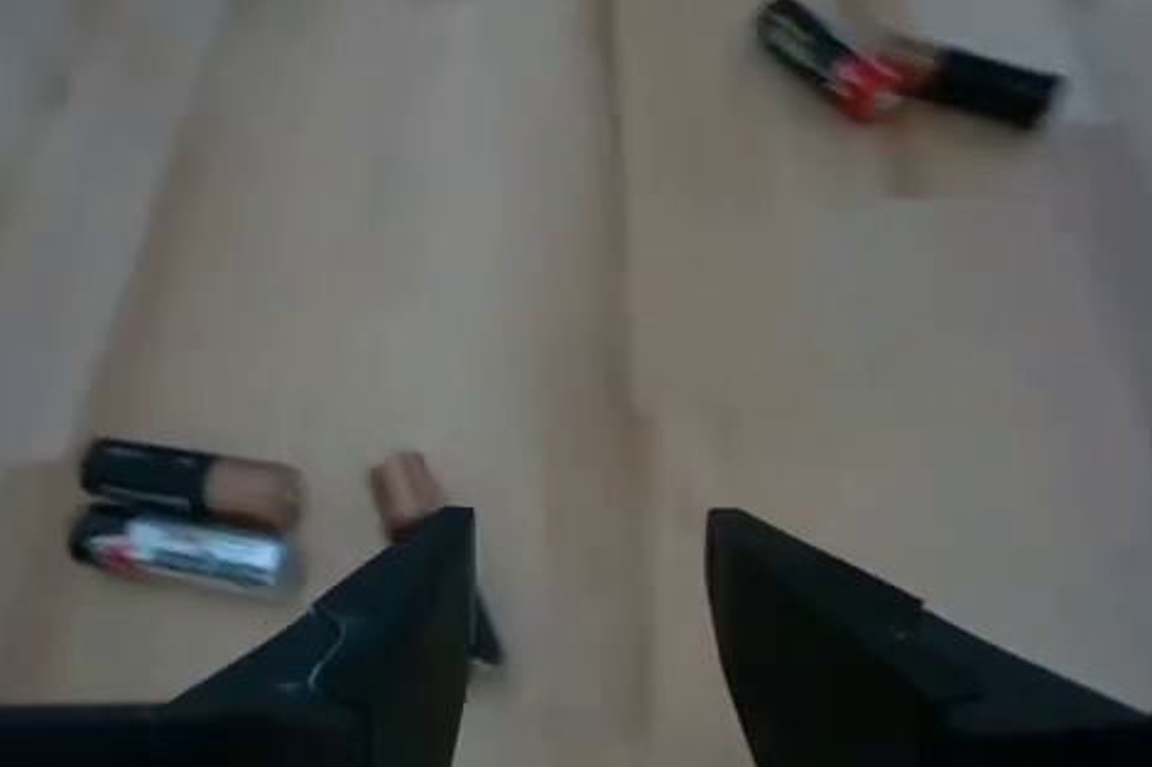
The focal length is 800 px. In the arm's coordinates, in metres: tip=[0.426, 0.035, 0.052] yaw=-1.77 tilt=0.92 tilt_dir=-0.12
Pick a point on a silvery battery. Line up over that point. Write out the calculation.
Silvery battery: at (128, 542)
Spot straight below the gripper: (592, 652)
Gap right in the picture ≈ -0.096 m
Gap up in the picture ≈ 0.021 m
Picture right, in the arm's axes = (cos(yaw), sin(yaw)) = (cos(-1.77), sin(-1.77)) = (-0.198, -0.980)
Picture up, in the arm's axes = (-sin(yaw), cos(yaw)) = (0.980, -0.198)
Move = gap right × picture right + gap up × picture up = -0.096 × (-0.198, -0.980) + 0.021 × (0.980, -0.198) = (0.040, 0.090) m
Goal = tip + move = (0.426, 0.035) + (0.040, 0.090) = (0.466, 0.125) m
Length of the move = √(0.040² + 0.090²) = 0.098 m
Lined up before the move (within 0.02 m)? 0.098 ≥ 0.02, so no
